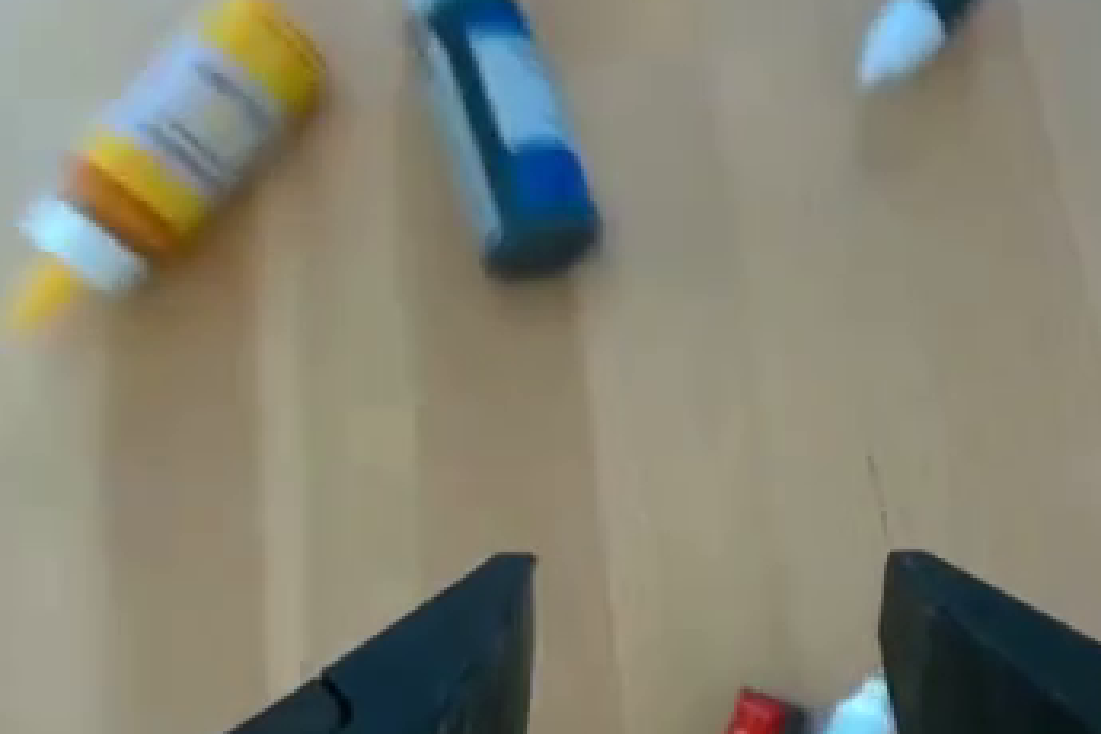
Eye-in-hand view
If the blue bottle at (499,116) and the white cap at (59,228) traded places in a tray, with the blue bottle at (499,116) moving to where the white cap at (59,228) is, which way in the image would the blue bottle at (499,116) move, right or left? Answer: left
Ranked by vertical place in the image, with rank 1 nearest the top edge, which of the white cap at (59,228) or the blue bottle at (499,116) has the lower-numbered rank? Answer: the blue bottle
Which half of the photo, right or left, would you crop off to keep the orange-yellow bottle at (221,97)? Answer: right
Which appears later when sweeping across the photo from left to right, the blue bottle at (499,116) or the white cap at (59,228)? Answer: the blue bottle
